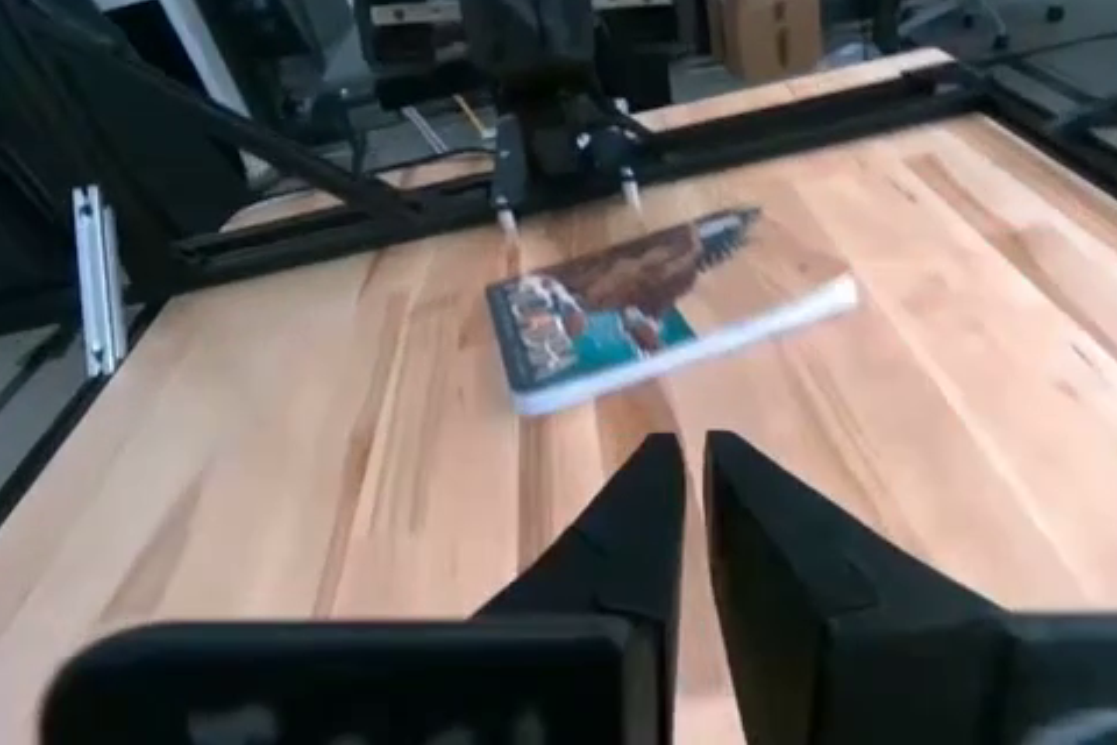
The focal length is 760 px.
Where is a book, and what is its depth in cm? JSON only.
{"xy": [717, 282], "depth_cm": 48.5}
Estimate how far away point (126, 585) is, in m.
0.378
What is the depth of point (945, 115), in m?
0.630
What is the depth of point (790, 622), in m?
0.066
